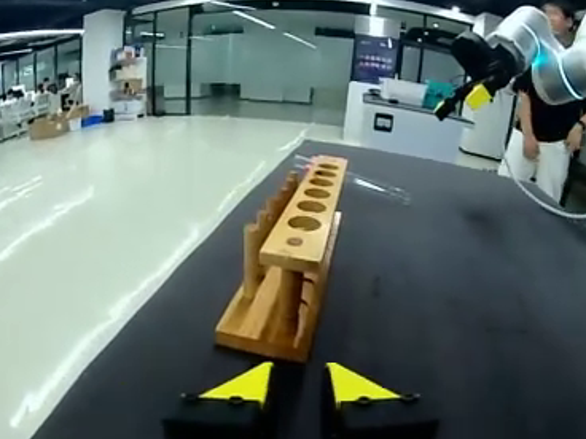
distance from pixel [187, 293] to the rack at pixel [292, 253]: 0.5 ft
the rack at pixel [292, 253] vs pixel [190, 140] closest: The rack at pixel [292, 253]
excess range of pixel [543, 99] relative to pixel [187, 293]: 0.7 ft
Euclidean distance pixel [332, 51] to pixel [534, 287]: 20.1 ft
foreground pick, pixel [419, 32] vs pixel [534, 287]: Pixel [534, 287]
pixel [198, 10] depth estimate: 17.5 ft
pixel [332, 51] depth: 18.2 ft
